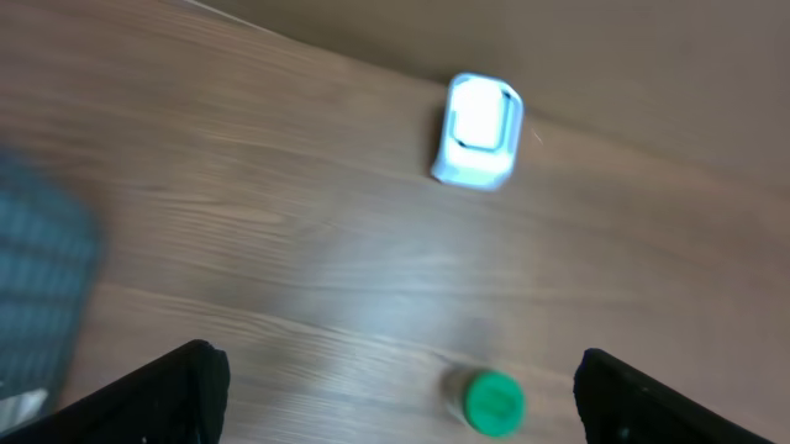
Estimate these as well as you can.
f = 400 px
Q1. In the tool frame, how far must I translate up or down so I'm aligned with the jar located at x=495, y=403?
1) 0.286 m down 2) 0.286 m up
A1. 1

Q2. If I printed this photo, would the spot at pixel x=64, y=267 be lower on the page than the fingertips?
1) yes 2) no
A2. 2

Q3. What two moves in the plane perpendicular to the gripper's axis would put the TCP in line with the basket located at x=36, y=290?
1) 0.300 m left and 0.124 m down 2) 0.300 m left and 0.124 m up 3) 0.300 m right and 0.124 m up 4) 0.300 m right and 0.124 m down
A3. 1

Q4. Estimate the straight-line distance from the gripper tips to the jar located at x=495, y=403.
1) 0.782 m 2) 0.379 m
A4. 2

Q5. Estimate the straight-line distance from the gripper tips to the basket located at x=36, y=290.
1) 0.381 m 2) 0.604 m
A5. 1

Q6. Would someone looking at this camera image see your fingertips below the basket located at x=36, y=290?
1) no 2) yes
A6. 2

